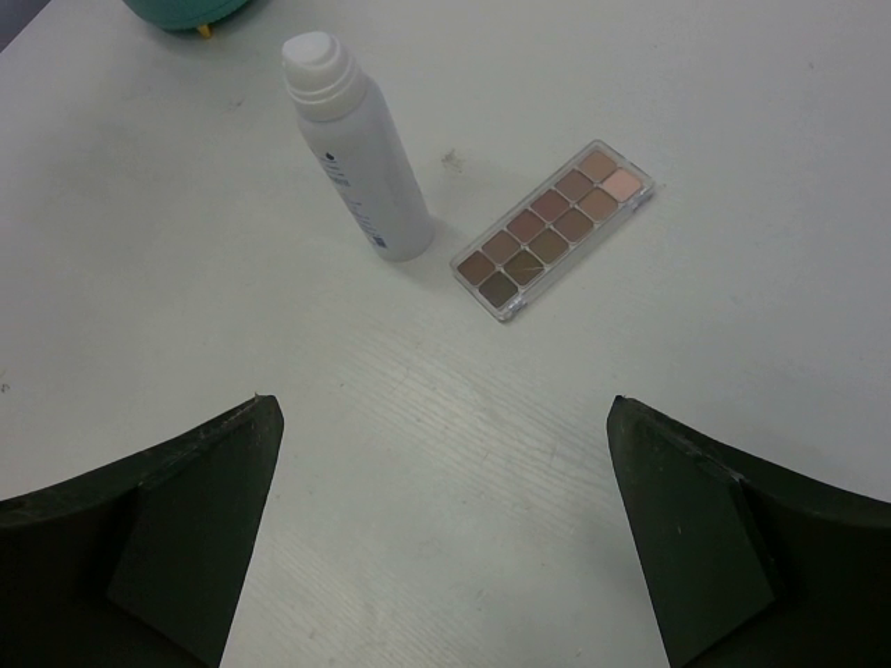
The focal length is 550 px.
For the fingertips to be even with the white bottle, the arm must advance 149 millimeters.
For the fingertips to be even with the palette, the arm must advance 185 millimeters.
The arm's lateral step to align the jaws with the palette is 60 millimeters right.
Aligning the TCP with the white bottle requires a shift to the left.
